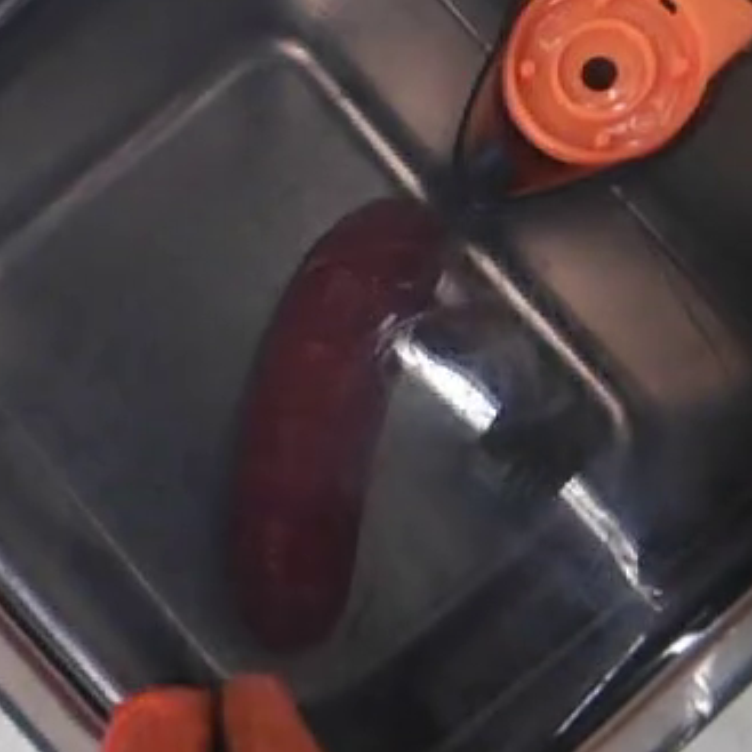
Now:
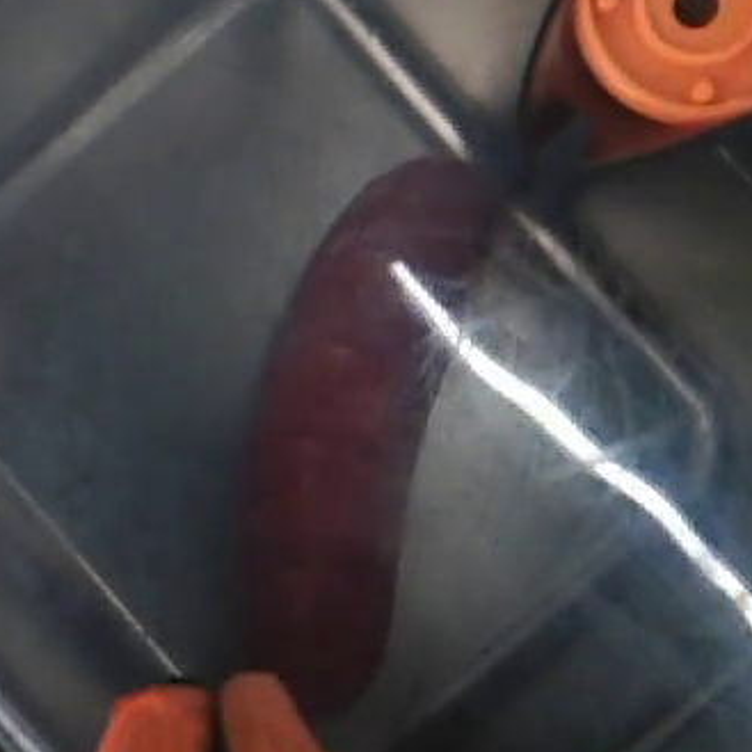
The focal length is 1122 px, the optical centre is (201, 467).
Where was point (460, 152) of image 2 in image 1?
[417, 192]
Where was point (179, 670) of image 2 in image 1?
[178, 620]
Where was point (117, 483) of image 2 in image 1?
[128, 461]
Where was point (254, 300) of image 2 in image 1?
[245, 312]
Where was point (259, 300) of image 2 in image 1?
[249, 312]
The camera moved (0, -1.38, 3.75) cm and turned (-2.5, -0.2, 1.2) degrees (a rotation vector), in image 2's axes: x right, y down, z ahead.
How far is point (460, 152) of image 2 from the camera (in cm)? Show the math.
Same point in image 1: (417, 192)
Lens distortion: small
Corrected for the turn = (417, 192) rotated by (2.5, 0.2, -1.2) degrees = (417, 135)
Shift in x = 417 - 460 = -43 px
Pixels from centre = 417 - 201 = 216 px
Depth = (focal length × move right - pixels from centre × move ahead) / shift = (1122 × 0 - 216 × 3.75) / (-43) = (0 - 810) / (-43) = -810 / (-43) = 18.8 cm
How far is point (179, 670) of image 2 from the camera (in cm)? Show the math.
Same point in image 1: (178, 620)
Lens distortion: small
Corrected for the turn = (178, 620) rotated by (2.5, 0.2, -1.2) degrees = (185, 571)
Shift in y = 571 - 670 = -99 px
Pixels from centre = 571 - 467 = 104 px
Depth = (focal length × move down - pixels from centre × move ahead) / shift = (1122 × (-1.38) - 104 × 3.75) / (-99) = (-1548.36 - 390) / (-99) = -1938.36 / (-99) = 19.6 cm
